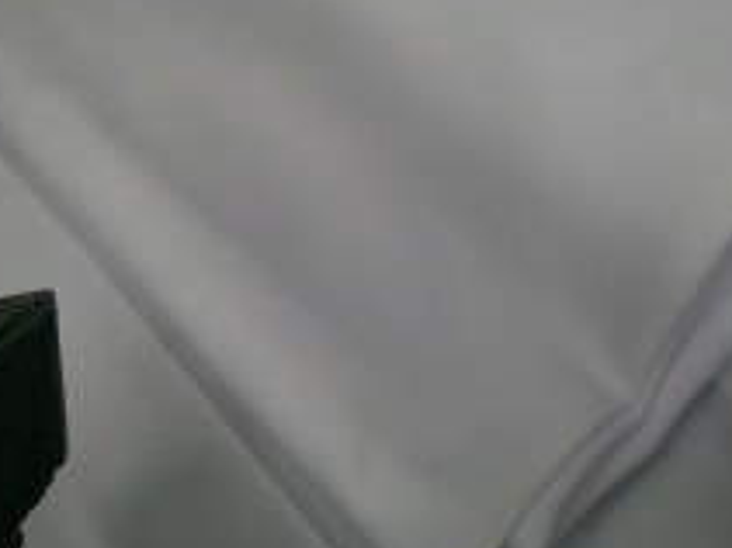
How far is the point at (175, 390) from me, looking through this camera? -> 11.0 centimetres
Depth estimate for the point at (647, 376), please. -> 9.7 centimetres
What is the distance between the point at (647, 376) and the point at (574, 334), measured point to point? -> 1.0 centimetres
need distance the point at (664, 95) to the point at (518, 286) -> 3.9 centimetres
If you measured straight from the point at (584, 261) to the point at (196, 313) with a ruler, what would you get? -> 5.5 centimetres
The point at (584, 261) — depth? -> 10.6 centimetres
